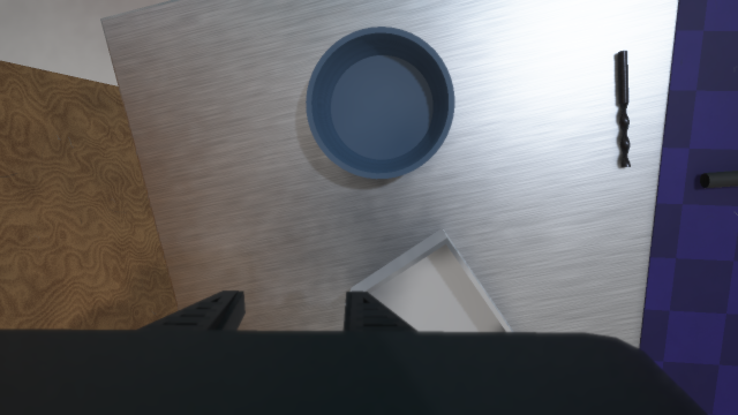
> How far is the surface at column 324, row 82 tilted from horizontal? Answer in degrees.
72 deg
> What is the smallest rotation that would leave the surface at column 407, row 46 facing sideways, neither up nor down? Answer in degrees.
16 deg
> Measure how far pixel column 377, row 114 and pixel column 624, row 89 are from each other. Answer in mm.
111 millimeters
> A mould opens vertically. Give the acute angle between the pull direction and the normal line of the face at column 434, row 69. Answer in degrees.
74 deg
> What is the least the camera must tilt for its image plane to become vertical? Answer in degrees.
81 deg
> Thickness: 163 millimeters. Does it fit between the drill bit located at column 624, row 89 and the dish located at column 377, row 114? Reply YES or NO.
NO
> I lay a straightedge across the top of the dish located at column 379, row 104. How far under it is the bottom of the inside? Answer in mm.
18 millimeters
